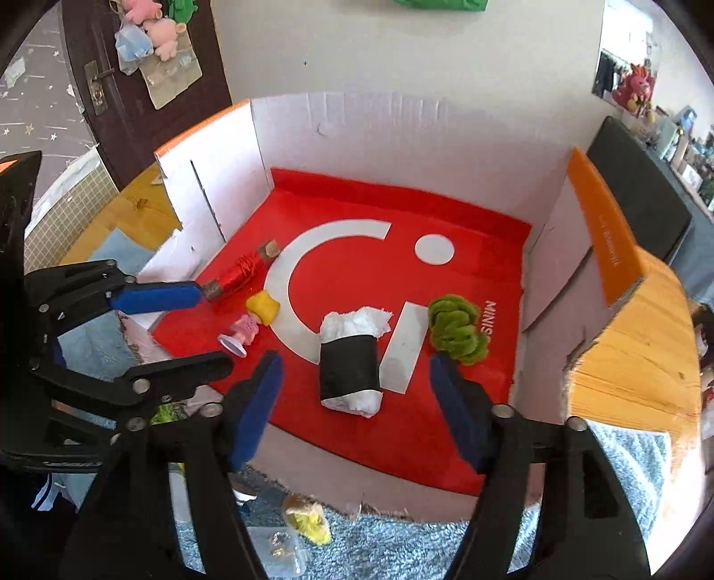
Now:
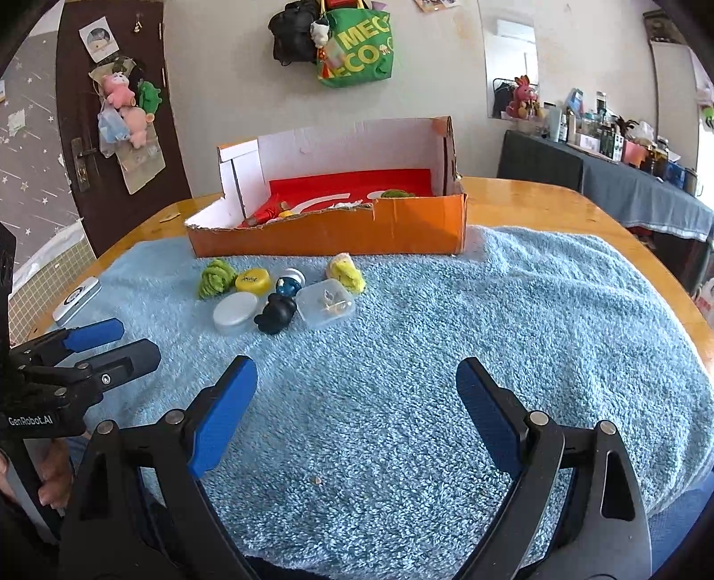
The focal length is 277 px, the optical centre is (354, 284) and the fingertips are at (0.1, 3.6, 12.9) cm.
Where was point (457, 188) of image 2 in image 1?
[564, 404]
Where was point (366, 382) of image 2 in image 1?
out of view
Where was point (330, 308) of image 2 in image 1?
[279, 555]
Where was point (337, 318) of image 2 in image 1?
[285, 565]
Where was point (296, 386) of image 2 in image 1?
out of view
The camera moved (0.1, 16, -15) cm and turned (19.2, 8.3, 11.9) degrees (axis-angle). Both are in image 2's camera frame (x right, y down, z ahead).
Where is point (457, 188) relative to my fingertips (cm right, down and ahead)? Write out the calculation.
Match in image 1: (564, 404)
Lens distortion: too large to triangulate
Depth by eye: about 23.0 cm
Right of the camera: about 9.4 cm
Down from the camera: about -8.8 cm
From the fingertips = (right, down, depth) - fingertips = (9.4, -8.8, 23.0) - (0.1, 3.6, 12.9) = (9.3, -12.4, 10.1) cm
If I closed now, would that point be between the fingertips? no
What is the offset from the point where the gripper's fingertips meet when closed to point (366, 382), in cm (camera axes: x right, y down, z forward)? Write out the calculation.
Match in image 1: out of view, so can't triangulate
Depth by eye: about 13.7 cm
Right of the camera: about 0.6 cm
Down from the camera: about 5.1 cm
From the fingertips = (right, down, depth) - fingertips = (0.6, 5.1, 13.7) - (0.1, 3.6, 12.9) = (0.5, 1.5, 0.8) cm
If I closed now, would that point be between the fingertips? maybe
